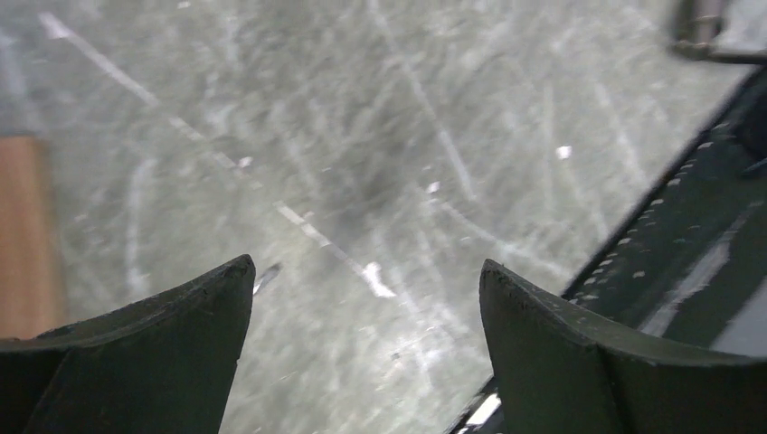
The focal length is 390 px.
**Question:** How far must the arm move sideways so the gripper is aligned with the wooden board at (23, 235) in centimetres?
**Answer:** left 25.0 cm

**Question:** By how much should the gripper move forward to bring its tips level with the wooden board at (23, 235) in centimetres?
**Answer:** 8.1 cm

